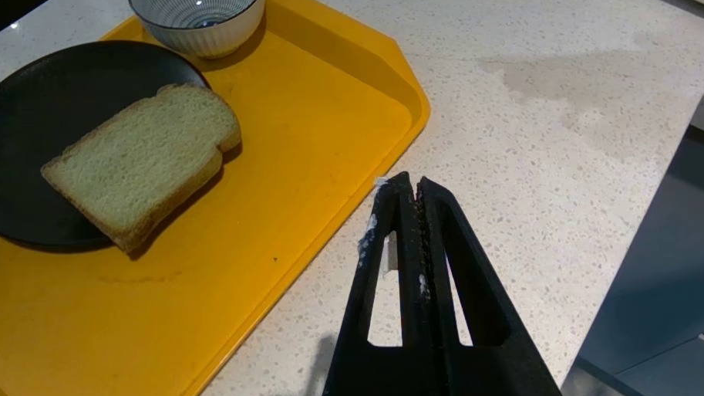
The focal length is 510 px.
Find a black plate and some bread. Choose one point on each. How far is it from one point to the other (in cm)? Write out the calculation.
Black plate: pixel (67, 93), depth ≈ 43.4 cm
Bread: pixel (146, 158), depth ≈ 37.2 cm
Offset in the image plane ≈ 11.4 cm
Depth offset = 43.4 - 37.2 = 6.2 cm
Total distance = √(offset in the image plane² + depth offset²) = √(11.4² + 6.2²) = 13.0 cm
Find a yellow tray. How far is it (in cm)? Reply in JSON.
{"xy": [39, 376], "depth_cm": 33.0}
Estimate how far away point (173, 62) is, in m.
0.44
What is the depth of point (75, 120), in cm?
42.7
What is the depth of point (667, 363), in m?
0.88
